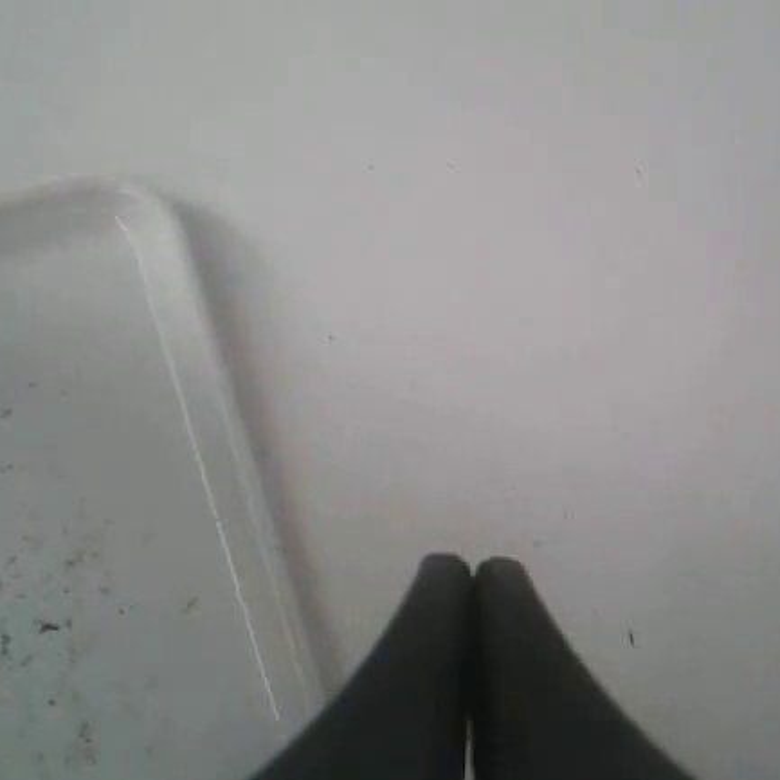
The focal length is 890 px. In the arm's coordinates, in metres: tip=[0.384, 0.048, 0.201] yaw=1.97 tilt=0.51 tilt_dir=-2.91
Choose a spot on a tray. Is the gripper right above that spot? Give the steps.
Tray: pixel (105, 662)
Where the gripper would land: (407, 564)
Gap right in the image ≈ -0.097 m
Gap up in the image ≈ -0.032 m
Image right, in the arm's axes = (cos(yaw), sin(yaw)) = (cos(1.97), sin(1.97)) = (-0.389, 0.921)
Image up, in the arm's axes = (-sin(yaw), cos(yaw)) = (-0.921, -0.389)
Move = gap right × image right + gap up × image up = -0.097 × (-0.389, 0.921) + (-0.032) × (-0.921, -0.389) = (0.067, -0.077) m
New position = tip + move = (0.384, 0.048) + (0.067, -0.077) = (0.451, -0.029) m
Distance to move = √(0.067² + (-0.077)²) = 0.102 m
Lined up (within 0.02 m)? 0.102 ≥ 0.02, so no
